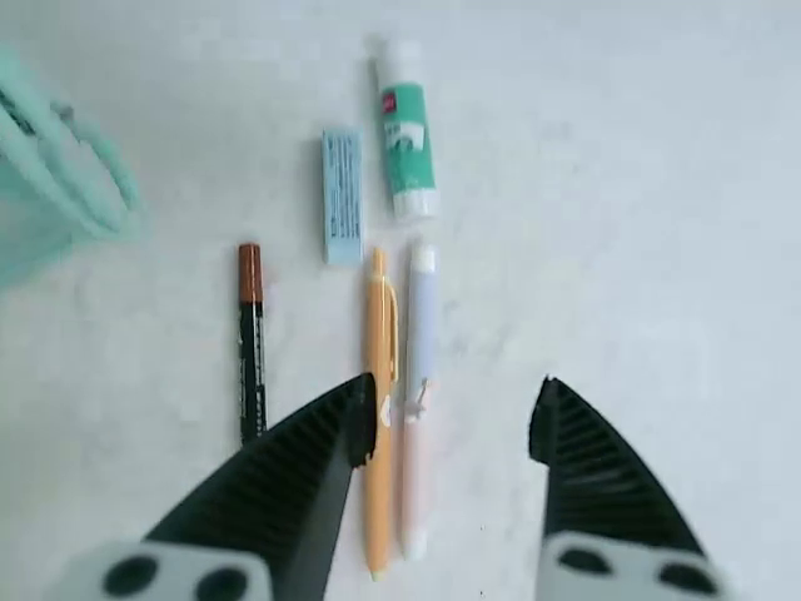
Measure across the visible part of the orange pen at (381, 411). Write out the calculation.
Actual size: about 14.9 cm
Endpoints: (380, 574), (383, 252)
Size in pixels = sqrt((383 - 380)^2 + (574 - 252)^2) = 322 px
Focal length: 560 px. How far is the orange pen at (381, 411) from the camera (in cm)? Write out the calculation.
Distance from the camera = focal length * actual size / size in pixels = 560 * 14.9 / 322 = 25.9 cm
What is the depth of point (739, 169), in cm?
31.1
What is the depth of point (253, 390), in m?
0.26
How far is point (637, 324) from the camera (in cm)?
29.5
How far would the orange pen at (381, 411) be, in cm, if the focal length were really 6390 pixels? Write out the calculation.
Distance from the camera = focal length * actual size / size in pixels = 6390 * 14.9 / 322 = 295.7 cm
